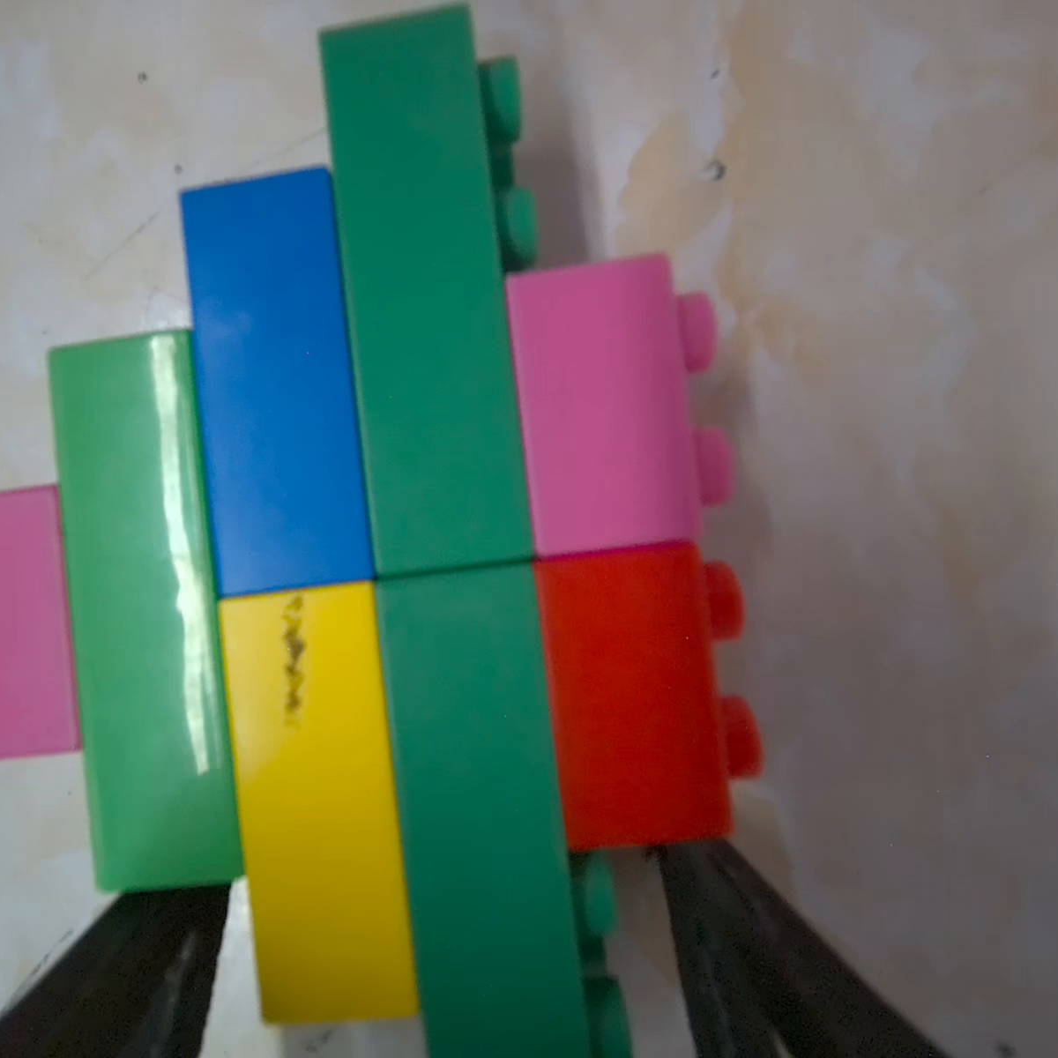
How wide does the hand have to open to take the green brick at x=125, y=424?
about 0.018 m
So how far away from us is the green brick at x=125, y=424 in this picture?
about 0.074 m
